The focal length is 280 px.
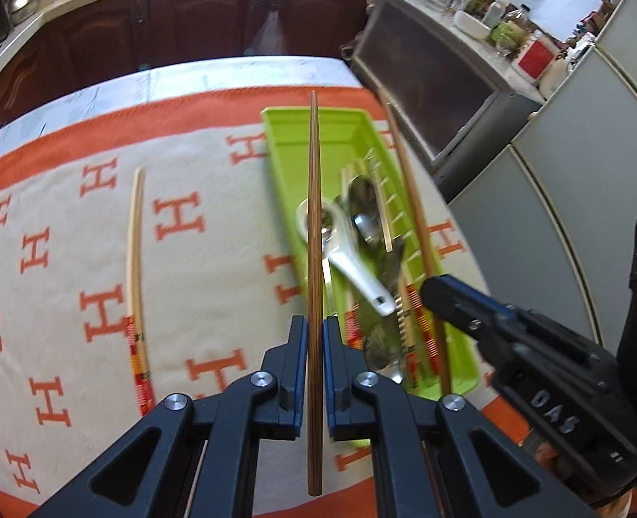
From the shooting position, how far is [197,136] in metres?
0.269

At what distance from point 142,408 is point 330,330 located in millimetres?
173

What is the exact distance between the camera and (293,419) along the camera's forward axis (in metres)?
0.070

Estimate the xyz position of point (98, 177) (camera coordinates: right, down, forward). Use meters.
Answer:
(-0.234, -0.083, 0.221)

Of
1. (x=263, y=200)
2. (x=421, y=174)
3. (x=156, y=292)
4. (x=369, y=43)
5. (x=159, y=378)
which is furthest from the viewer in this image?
(x=369, y=43)

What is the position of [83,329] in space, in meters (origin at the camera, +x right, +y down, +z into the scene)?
(-0.198, 0.062, 0.170)

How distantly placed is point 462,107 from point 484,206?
0.837 ft

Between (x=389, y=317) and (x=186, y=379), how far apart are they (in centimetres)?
17.0

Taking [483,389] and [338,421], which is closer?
[338,421]

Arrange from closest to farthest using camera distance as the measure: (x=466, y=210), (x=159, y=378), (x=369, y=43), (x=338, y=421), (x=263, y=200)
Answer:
(x=338, y=421), (x=159, y=378), (x=263, y=200), (x=466, y=210), (x=369, y=43)

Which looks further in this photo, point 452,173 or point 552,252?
point 452,173

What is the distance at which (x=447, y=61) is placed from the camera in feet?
1.741

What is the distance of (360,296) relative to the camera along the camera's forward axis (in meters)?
0.226

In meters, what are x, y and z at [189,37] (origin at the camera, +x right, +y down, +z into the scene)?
(-0.404, -0.686, 0.600)

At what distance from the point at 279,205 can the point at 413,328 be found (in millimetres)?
170

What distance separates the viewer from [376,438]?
0.065 m

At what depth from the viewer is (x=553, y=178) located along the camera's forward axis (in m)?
0.406

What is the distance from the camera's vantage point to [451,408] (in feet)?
0.205

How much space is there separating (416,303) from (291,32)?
0.951m

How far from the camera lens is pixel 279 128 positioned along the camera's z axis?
268 millimetres

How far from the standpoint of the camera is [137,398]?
0.165 metres

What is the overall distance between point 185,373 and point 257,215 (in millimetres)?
151
